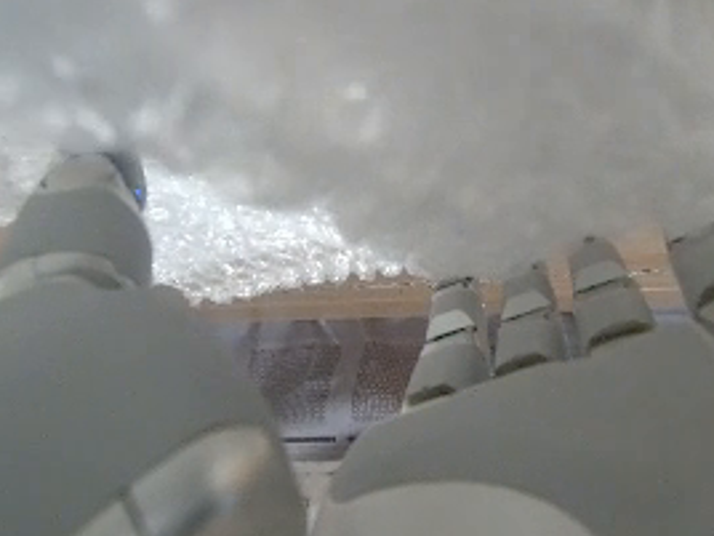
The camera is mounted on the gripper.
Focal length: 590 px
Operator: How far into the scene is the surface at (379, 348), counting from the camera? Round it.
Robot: 79 cm
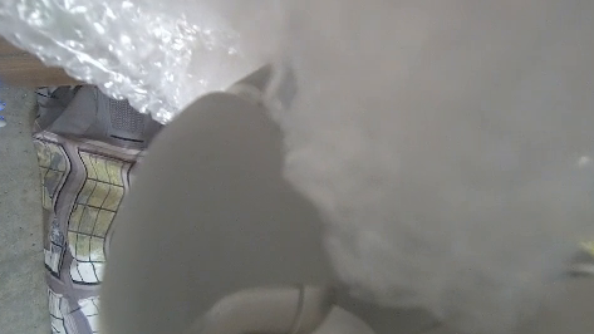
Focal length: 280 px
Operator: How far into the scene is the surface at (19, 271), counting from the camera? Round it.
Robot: 89 cm
